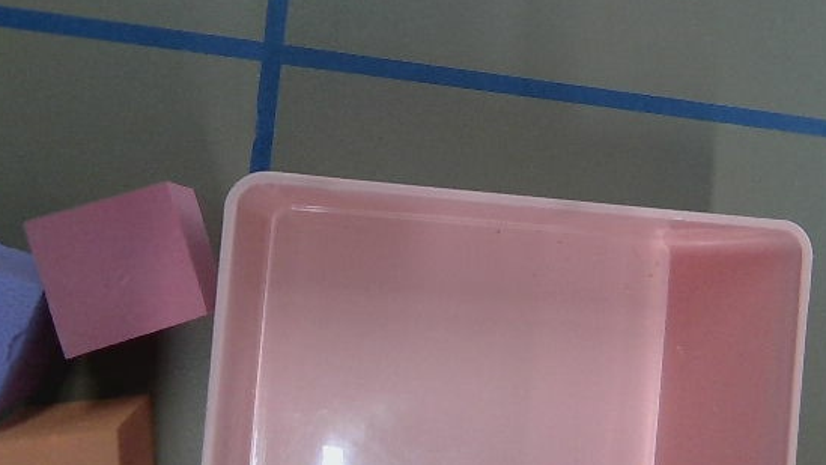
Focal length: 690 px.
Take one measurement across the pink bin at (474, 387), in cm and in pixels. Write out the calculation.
Real size ~ 24.9 cm
Opposite edges: (211, 375), (796, 421)
Apparent size = sqrt((796 - 211)**2 + (421 - 375)**2) = 587 px
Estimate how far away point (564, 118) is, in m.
0.389
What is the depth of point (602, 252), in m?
0.390
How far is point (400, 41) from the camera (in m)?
0.374
